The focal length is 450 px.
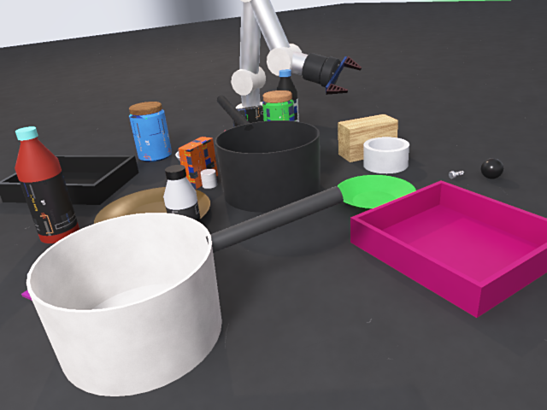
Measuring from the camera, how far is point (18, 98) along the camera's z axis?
198.4 centimetres

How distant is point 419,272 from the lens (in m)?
0.601

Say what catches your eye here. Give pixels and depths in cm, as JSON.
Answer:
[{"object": "plate", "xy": [373, 190], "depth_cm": 86.3}, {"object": "block", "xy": [362, 133], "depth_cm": 99.4}, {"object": "pot", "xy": [136, 272], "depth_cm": 63.2}, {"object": "jar", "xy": [149, 131], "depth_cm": 107.9}]

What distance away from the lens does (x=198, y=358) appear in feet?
1.659

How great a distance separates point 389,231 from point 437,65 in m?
1.452

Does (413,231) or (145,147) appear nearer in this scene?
(413,231)

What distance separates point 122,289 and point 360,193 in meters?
0.460

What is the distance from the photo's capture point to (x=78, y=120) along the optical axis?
1.546m

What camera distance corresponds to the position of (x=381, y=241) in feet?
2.123

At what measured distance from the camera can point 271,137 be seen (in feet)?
3.159

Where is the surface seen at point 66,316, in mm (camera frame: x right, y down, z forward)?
(-197, 106, 430)

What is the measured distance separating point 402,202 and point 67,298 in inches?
20.13

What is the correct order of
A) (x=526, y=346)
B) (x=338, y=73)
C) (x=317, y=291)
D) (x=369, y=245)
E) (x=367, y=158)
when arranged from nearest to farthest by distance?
(x=526, y=346)
(x=317, y=291)
(x=369, y=245)
(x=367, y=158)
(x=338, y=73)

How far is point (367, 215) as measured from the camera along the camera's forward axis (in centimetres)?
70.2

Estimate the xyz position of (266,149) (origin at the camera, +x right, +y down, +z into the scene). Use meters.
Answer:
(-0.016, -0.120, 0.974)

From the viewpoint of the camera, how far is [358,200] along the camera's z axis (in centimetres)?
83.4

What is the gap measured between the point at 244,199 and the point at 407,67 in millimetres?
1387

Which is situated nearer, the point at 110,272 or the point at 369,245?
the point at 110,272
